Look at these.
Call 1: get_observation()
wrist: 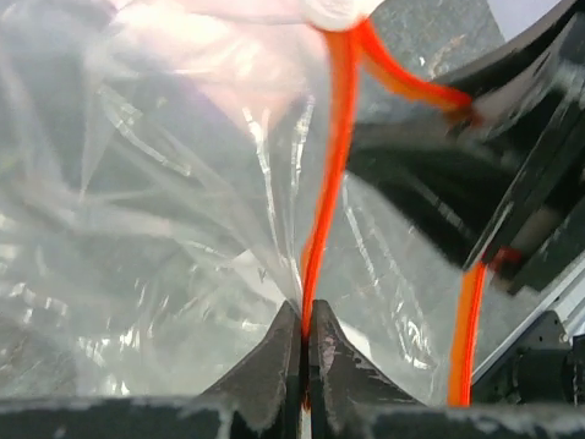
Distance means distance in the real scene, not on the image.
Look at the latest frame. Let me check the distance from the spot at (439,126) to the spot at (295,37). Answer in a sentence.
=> Taking depth into account, the spot at (439,126) and the spot at (295,37) are 316 millimetres apart.
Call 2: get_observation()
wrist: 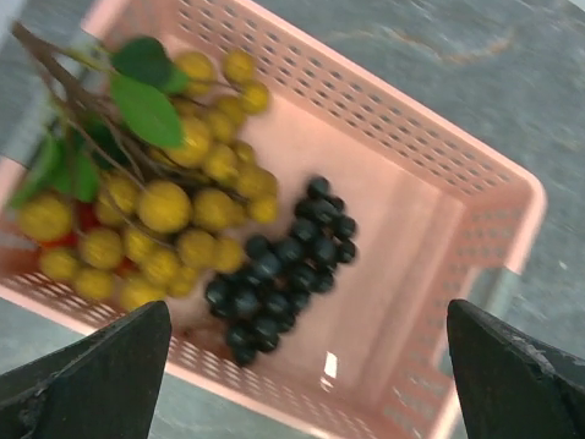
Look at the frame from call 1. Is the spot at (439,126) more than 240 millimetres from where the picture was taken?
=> Nope.
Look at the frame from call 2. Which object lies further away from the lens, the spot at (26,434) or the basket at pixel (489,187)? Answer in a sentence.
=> Looking at the spot at (26,434) and the basket at pixel (489,187), the one further back is the basket at pixel (489,187).
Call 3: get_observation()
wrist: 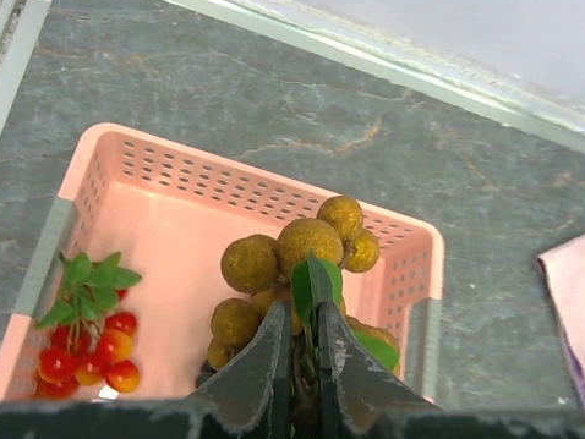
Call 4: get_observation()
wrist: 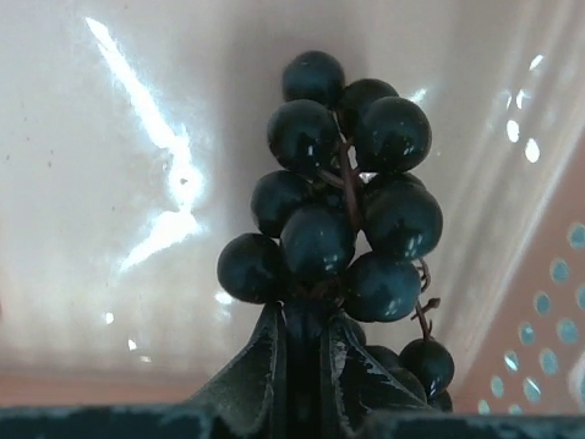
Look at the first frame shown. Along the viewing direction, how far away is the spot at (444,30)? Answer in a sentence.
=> Measured from the camera, the spot at (444,30) is 581 millimetres away.
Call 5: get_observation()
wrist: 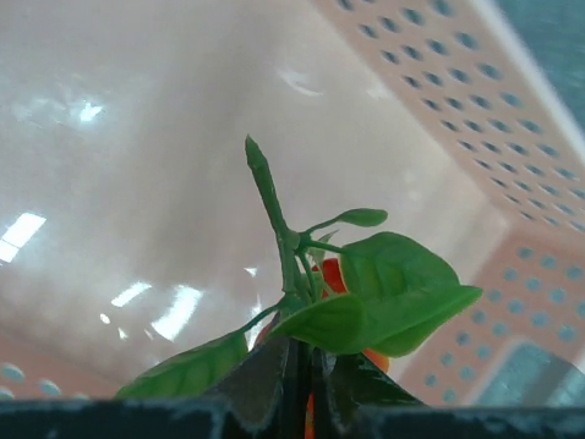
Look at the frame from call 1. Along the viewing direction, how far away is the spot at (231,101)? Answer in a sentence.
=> The depth of the spot at (231,101) is 400 millimetres.
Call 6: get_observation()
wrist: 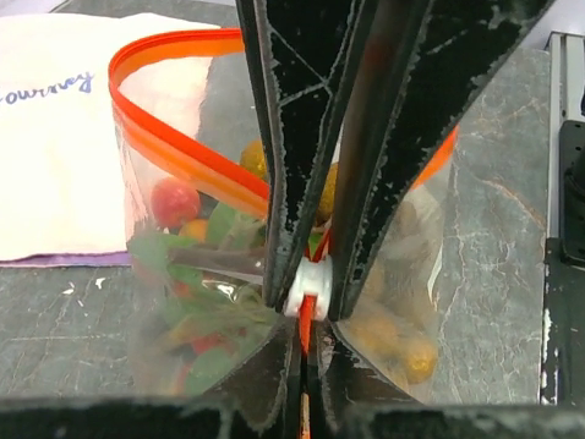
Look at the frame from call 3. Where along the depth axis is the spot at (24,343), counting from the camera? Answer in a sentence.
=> The spot at (24,343) has a depth from the camera of 292 millimetres.
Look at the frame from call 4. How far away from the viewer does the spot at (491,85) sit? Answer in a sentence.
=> Seen from the camera, the spot at (491,85) lies at a depth of 156 millimetres.
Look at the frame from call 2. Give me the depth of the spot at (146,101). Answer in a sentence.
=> The spot at (146,101) appears at a camera distance of 252 millimetres.
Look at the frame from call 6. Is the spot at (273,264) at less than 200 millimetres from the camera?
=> Yep.
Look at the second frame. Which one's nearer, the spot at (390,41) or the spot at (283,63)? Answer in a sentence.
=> Between the spot at (390,41) and the spot at (283,63), the one closer to the camera is the spot at (283,63).
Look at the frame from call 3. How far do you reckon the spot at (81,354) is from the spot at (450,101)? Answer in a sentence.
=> The distance of the spot at (81,354) from the spot at (450,101) is about 483 millimetres.
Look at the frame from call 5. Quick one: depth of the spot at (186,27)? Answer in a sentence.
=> The camera is separated from the spot at (186,27) by 195 millimetres.
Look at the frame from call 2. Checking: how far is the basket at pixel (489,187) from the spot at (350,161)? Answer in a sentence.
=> The basket at pixel (489,187) and the spot at (350,161) are 105 millimetres apart.
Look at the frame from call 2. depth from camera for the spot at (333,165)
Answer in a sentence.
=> Measured from the camera, the spot at (333,165) is 369 millimetres away.
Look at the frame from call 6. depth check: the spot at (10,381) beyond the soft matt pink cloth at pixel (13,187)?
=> Nope.
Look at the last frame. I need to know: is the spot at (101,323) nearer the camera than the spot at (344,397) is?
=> Nope.
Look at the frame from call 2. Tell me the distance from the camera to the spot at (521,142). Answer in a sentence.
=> Along the camera's viewing axis, the spot at (521,142) is 407 millimetres out.
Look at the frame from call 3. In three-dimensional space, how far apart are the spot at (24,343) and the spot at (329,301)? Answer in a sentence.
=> A straight line from the spot at (24,343) to the spot at (329,301) would be 237 millimetres long.
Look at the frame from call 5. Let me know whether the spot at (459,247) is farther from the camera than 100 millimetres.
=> Yep.
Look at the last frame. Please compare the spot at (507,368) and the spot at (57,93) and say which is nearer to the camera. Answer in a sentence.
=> When the spot at (507,368) and the spot at (57,93) are compared by distance to the camera, the closer is the spot at (507,368).
